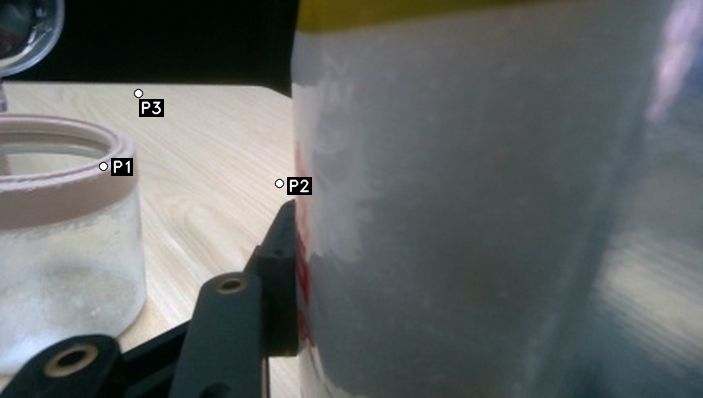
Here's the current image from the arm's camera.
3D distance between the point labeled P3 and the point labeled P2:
30.6 centimetres.
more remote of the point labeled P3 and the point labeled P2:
The point labeled P3.
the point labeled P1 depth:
14.1 centimetres.
